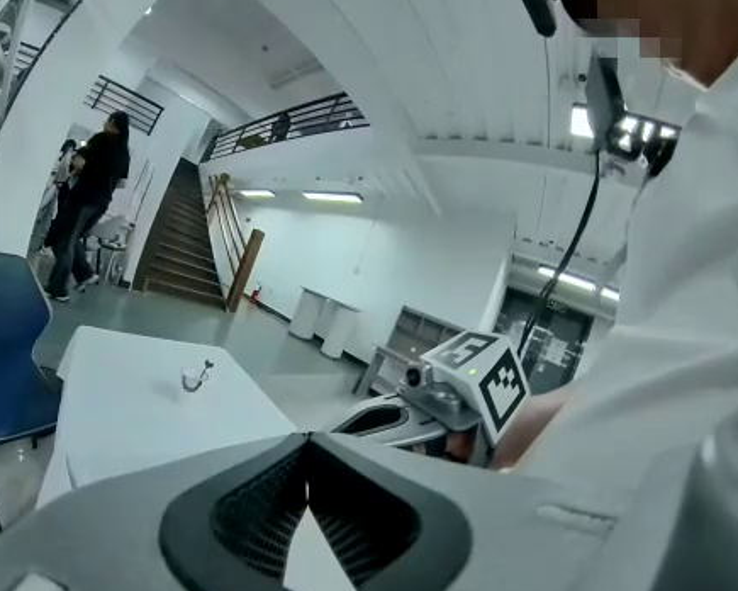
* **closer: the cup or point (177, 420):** Point (177, 420).
